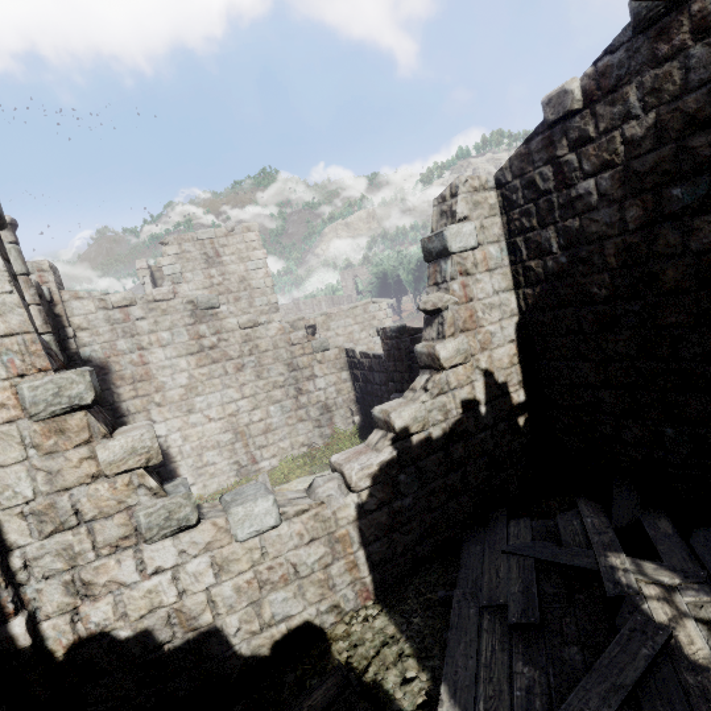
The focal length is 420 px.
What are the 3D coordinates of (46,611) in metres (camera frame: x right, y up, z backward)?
(-3.64, -3.04, -4.98)

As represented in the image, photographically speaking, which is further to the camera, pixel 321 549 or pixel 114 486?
pixel 321 549

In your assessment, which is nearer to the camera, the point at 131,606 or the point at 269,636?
the point at 131,606

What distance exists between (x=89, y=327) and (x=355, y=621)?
11.8 meters

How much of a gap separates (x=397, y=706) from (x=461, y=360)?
5.10m

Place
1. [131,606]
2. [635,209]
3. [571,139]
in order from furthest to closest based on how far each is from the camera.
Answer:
1. [571,139]
2. [635,209]
3. [131,606]

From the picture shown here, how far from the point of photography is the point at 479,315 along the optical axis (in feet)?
25.6

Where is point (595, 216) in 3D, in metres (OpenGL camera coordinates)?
(3.68, 2.10, -6.43)

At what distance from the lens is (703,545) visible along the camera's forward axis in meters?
5.34

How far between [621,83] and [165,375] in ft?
44.4

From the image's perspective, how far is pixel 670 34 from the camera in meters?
5.14

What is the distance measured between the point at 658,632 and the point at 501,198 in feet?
22.8

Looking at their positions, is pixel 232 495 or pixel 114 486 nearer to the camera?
pixel 114 486

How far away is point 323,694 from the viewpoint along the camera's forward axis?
475 centimetres

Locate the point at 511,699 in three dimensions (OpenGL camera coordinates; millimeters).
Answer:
(1648, -3637, -4226)

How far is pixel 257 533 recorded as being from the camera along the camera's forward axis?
234 inches

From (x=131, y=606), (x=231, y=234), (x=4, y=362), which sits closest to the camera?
(x=4, y=362)

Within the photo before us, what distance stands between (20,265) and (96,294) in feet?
15.9

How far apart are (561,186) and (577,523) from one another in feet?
17.9

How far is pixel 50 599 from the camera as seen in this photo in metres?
5.00

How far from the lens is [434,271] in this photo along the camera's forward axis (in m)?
7.98

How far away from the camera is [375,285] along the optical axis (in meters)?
63.8

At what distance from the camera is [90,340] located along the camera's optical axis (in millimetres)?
13264
